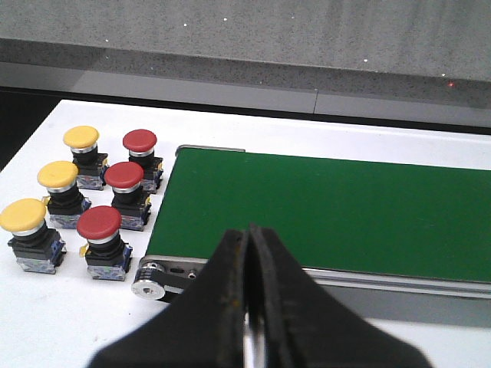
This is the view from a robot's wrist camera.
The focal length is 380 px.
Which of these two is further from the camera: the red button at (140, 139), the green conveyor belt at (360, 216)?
red button
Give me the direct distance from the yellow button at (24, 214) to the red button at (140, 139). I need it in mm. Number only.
140
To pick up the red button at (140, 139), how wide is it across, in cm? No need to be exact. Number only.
4
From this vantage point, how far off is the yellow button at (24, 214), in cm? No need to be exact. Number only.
34
